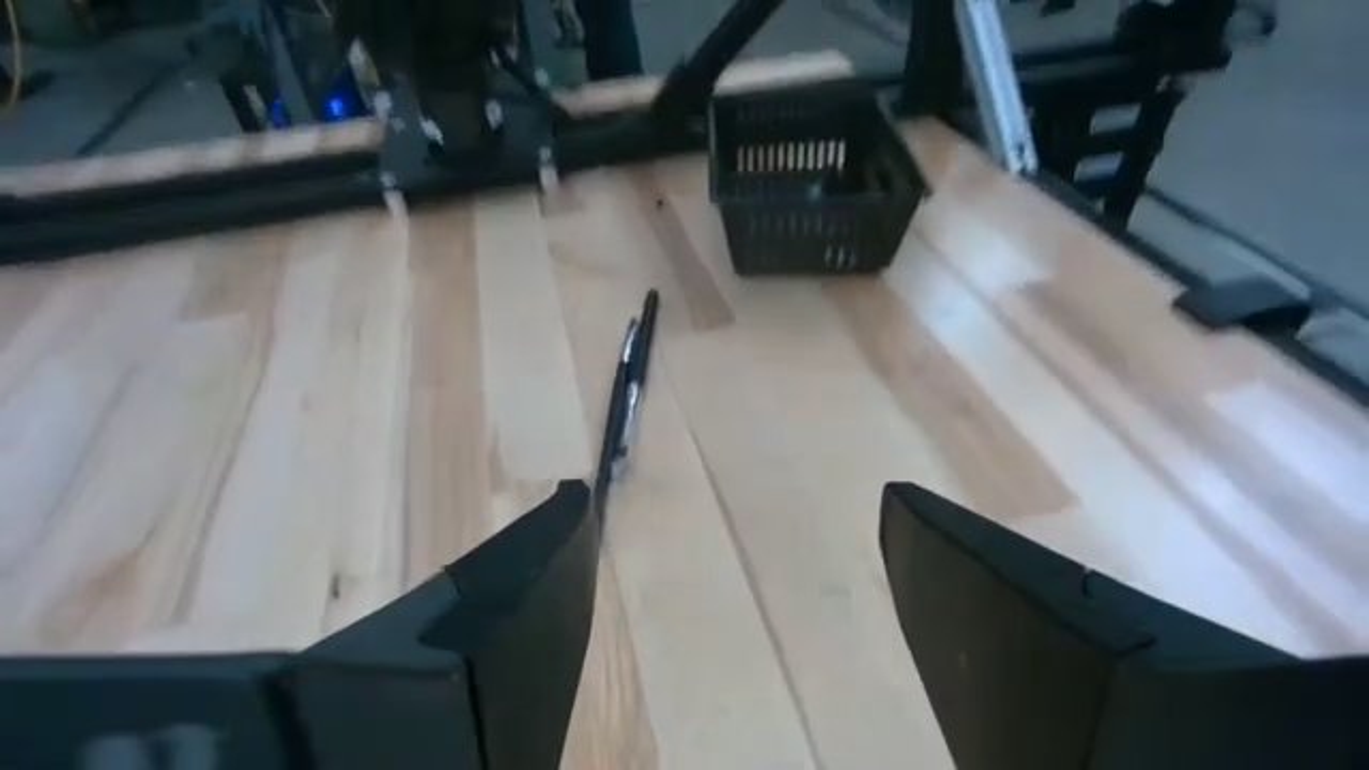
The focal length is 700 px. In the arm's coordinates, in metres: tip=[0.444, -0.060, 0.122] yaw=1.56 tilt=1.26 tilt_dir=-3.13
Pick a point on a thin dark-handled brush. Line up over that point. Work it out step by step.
Thin dark-handled brush: at (619, 396)
Spot straight below the gripper: below the image
Error right in the image ≈ -0.053 m
Error up in the image ≈ 0.177 m
Image right, in the arm's axes = (cos(yaw), sin(yaw)) = (cos(1.56), sin(1.56)) = (0.011, 1.000)
Image up, in the arm's axes = (-sin(yaw), cos(yaw)) = (-1.000, 0.011)
Move = error right × image right + error up × image up = -0.053 × (0.011, 1.000) + 0.177 × (-1.000, 0.011) = (-0.178, -0.051) m
New position = tip + move = (0.444, -0.060) + (-0.178, -0.051) = (0.266, -0.111) m
Length of the move = √((-0.178)² + (-0.051)²) = 0.185 m
Already lined up (within 0.02 m)? 0.185 ≥ 0.02, so no
